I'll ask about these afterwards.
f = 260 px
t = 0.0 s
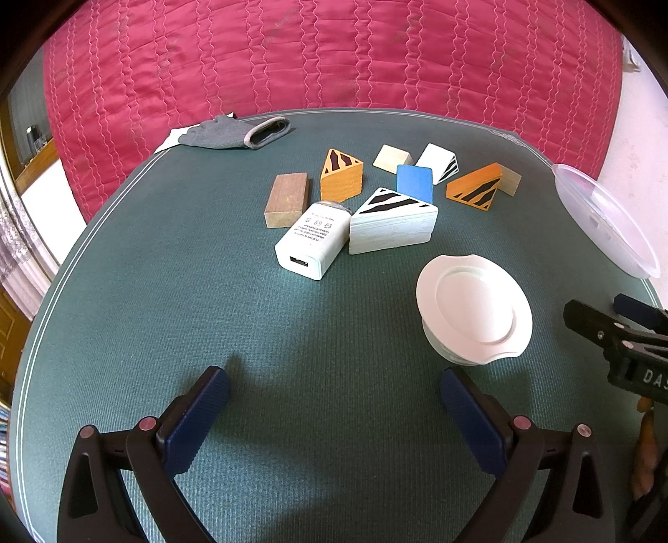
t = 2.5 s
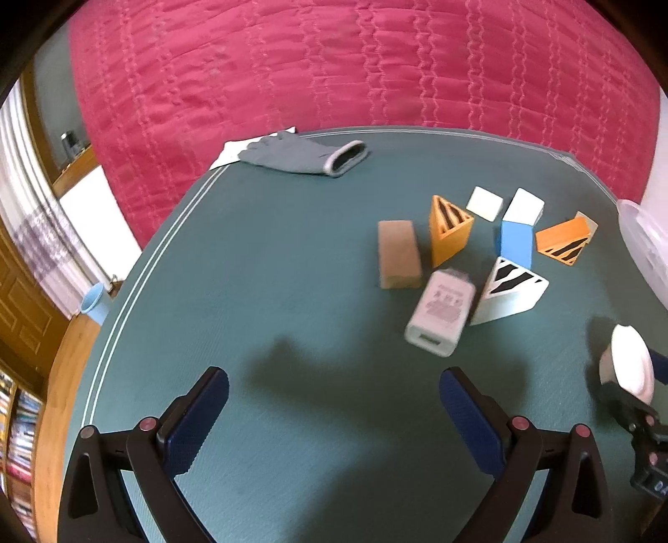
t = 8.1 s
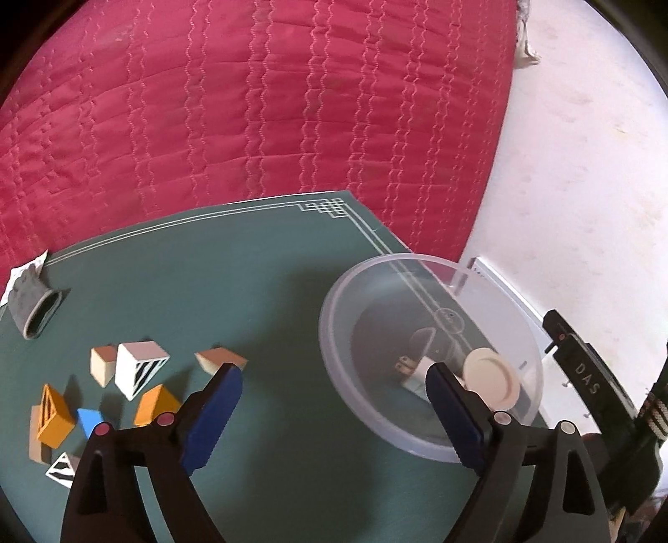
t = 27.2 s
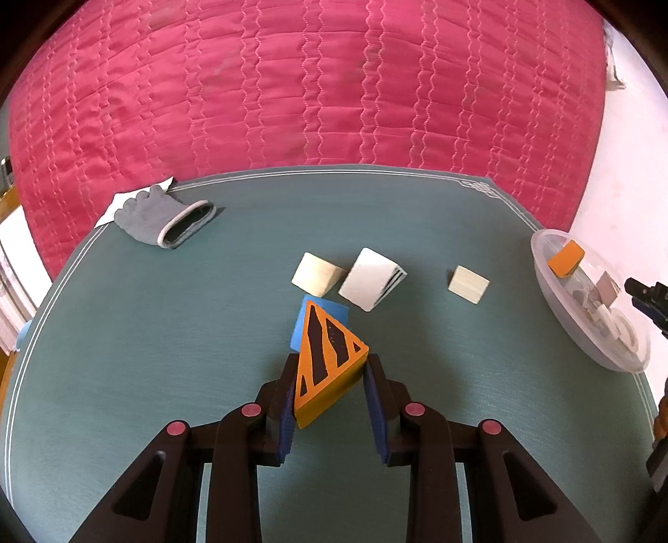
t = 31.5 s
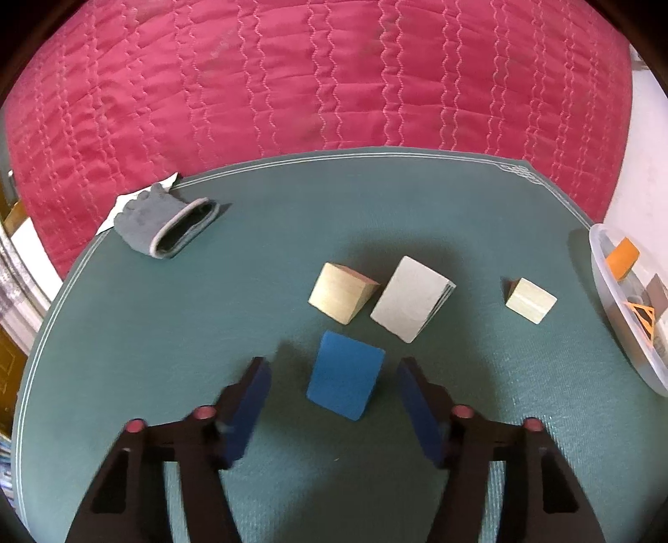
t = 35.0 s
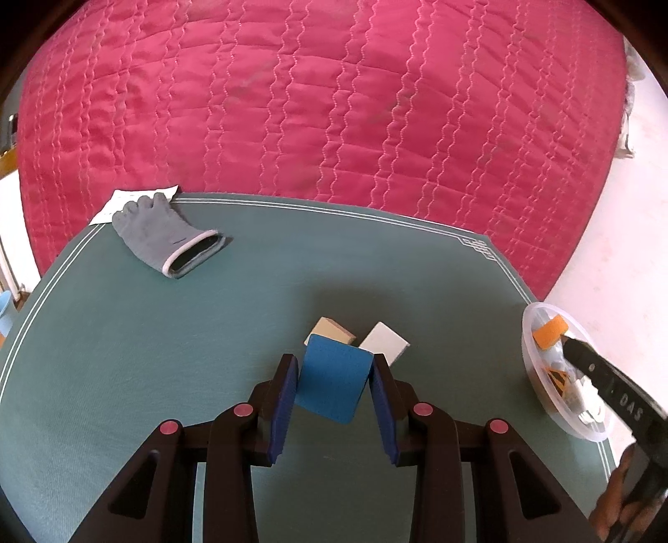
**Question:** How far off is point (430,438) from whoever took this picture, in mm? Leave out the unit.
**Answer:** 63

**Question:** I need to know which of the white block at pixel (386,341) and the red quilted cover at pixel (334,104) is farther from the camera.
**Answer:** red quilted cover

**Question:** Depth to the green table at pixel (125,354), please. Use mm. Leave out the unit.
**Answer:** 156

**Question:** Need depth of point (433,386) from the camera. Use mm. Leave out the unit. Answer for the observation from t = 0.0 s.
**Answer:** 108

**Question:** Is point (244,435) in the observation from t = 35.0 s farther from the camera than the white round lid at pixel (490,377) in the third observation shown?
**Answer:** no

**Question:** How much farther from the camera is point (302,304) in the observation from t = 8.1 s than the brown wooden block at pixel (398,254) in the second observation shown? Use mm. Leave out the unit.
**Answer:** 87

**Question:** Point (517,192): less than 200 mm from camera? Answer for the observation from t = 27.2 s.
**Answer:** no

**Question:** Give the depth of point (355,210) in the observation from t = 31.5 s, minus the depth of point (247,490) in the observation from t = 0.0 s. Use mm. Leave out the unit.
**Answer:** 150

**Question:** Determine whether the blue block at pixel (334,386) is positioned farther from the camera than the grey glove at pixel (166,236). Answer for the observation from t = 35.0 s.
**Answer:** no

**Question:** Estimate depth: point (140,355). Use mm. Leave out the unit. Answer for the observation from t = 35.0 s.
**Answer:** 161

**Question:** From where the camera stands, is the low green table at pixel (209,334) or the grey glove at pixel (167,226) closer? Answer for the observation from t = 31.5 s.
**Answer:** low green table

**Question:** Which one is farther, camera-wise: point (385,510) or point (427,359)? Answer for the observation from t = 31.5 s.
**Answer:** point (427,359)

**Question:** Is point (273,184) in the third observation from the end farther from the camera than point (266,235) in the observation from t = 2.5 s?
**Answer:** yes

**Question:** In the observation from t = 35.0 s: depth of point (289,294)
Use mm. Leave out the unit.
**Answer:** 249

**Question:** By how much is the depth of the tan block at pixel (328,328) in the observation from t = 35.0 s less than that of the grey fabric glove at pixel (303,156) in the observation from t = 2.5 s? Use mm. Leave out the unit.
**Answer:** 90

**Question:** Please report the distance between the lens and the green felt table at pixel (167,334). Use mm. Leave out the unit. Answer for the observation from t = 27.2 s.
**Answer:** 166

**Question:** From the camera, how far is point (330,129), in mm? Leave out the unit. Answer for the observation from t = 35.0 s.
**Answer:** 355

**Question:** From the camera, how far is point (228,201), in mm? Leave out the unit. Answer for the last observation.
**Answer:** 370

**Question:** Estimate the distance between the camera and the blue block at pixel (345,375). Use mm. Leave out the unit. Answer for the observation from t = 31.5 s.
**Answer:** 113

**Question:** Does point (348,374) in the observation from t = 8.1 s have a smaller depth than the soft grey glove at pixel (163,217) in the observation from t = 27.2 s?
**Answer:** yes

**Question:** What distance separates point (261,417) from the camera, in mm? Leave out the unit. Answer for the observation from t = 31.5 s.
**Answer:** 116

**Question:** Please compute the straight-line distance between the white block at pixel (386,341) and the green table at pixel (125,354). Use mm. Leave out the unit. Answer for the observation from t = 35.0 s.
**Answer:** 219

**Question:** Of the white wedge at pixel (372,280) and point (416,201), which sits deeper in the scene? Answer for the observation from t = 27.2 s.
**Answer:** point (416,201)

